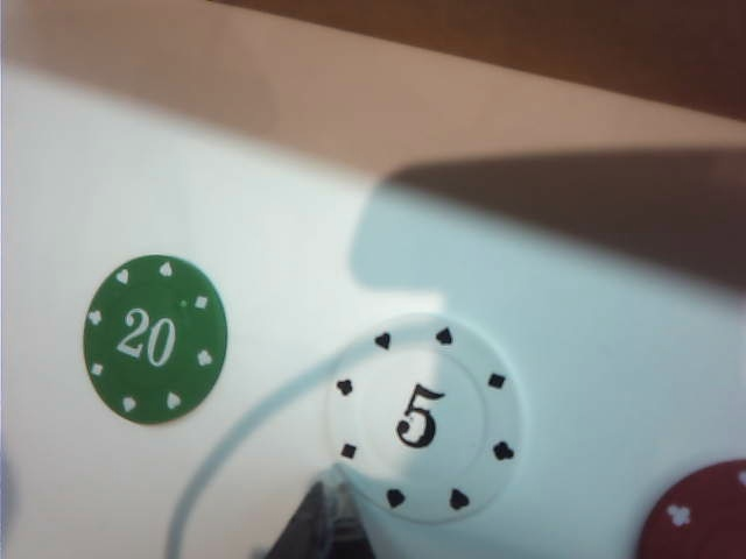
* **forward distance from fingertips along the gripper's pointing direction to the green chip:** 3.5 centimeters
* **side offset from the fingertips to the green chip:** left: 4.3 centimeters
